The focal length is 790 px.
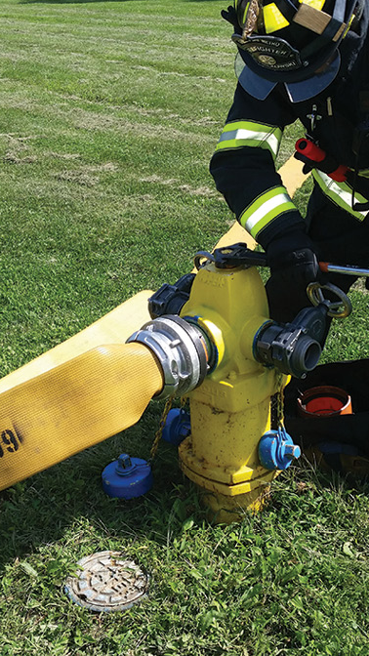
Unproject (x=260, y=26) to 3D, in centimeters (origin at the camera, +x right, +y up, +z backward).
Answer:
(23, 91, -238)

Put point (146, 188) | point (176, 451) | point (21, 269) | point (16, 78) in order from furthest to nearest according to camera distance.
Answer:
1. point (16, 78)
2. point (146, 188)
3. point (21, 269)
4. point (176, 451)

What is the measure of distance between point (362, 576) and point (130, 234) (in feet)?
11.8

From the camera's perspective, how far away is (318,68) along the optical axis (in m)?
2.50

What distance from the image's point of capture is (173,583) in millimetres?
2494

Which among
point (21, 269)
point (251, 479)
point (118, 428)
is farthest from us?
point (21, 269)

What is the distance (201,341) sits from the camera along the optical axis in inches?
93.0

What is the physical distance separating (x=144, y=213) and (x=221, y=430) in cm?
373

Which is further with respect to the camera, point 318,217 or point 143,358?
point 318,217

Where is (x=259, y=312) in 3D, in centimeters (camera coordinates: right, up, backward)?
(24, 5, -250)

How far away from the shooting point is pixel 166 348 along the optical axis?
2281 mm

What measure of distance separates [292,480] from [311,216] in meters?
1.11

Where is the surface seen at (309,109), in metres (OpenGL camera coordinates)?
(0.44, 0.77, -2.79)

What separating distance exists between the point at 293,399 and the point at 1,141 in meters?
5.60

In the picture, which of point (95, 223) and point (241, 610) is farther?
point (95, 223)

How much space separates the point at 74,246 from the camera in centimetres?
550

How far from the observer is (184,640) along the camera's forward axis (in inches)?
92.2

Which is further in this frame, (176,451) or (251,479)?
(176,451)

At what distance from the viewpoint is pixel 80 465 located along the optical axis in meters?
3.15

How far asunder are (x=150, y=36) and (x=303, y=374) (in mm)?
12919

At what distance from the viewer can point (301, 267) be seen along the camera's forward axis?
8.55ft

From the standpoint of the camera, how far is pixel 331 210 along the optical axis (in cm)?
326

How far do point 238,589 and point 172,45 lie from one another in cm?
1192
